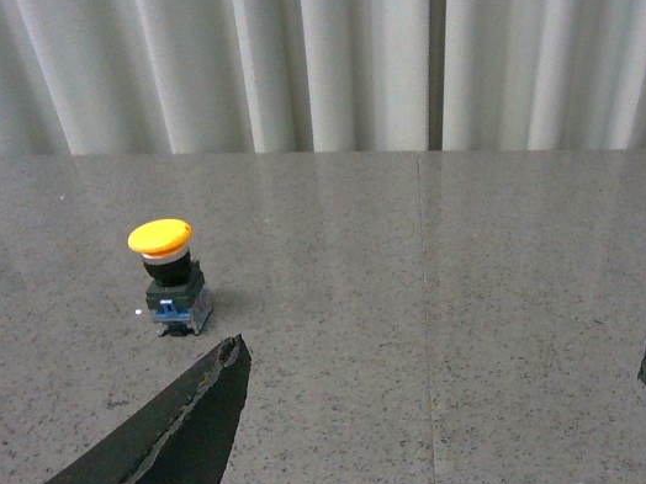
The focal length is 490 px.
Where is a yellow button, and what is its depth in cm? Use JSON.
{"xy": [160, 238], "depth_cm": 31.2}
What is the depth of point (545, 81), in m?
0.64
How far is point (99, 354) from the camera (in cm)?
33.1
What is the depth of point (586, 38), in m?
0.62
